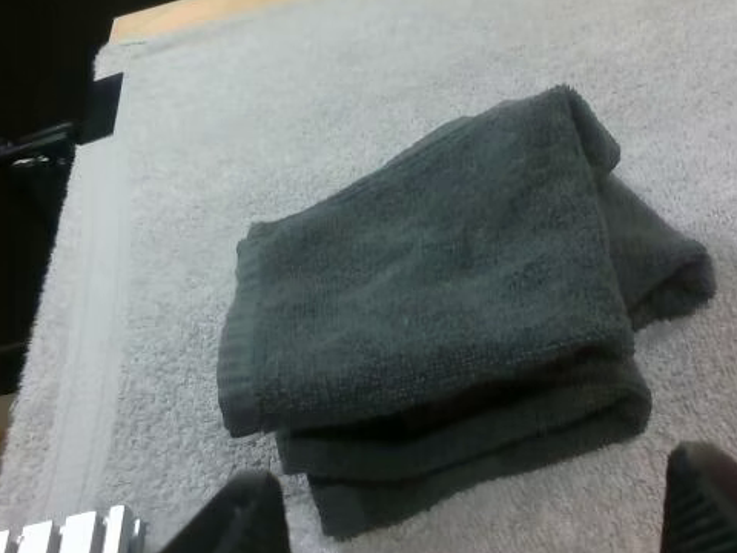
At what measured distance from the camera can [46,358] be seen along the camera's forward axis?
449 mm

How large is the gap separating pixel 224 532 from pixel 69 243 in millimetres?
439

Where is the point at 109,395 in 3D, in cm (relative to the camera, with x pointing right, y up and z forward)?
(-11.4, -5.3, 42.1)

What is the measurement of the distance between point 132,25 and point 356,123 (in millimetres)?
230

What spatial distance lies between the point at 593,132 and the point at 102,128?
1.040ft

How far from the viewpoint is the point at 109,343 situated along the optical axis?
17.51 inches

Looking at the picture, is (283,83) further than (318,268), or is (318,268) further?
(283,83)

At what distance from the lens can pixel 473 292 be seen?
328 mm

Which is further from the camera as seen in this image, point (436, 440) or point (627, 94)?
point (627, 94)

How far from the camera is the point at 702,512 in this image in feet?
0.31

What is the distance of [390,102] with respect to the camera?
51.4cm

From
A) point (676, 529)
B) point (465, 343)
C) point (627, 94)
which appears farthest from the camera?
point (627, 94)

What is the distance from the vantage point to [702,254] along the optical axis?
0.36 meters

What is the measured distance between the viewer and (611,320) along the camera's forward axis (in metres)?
0.31

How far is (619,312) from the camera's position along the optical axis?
31.2 centimetres

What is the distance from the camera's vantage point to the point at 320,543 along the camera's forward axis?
0.34m

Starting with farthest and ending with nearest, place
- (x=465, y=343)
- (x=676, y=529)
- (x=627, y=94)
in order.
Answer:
(x=627, y=94)
(x=465, y=343)
(x=676, y=529)

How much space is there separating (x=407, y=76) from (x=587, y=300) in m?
0.25

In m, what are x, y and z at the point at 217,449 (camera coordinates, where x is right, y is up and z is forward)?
(-0.061, -0.070, 0.383)

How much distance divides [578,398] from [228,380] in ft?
0.40

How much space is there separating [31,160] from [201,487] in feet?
1.01

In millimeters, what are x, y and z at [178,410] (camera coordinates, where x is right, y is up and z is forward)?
(-81, -57, 403)
